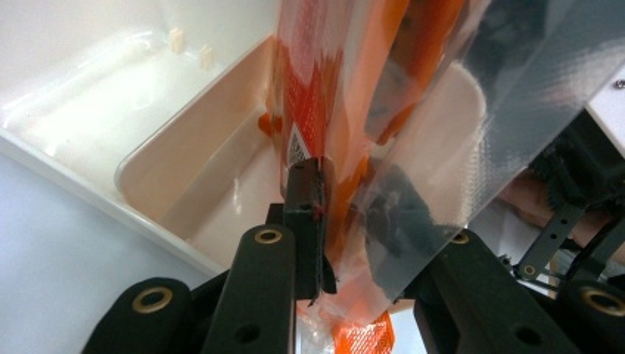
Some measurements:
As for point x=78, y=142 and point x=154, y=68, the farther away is point x=154, y=68.
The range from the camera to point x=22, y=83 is 8.0 in.
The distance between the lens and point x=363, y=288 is 3.2 in.
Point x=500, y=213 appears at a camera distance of 10.1 in.
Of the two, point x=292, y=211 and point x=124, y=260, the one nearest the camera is point x=292, y=211.
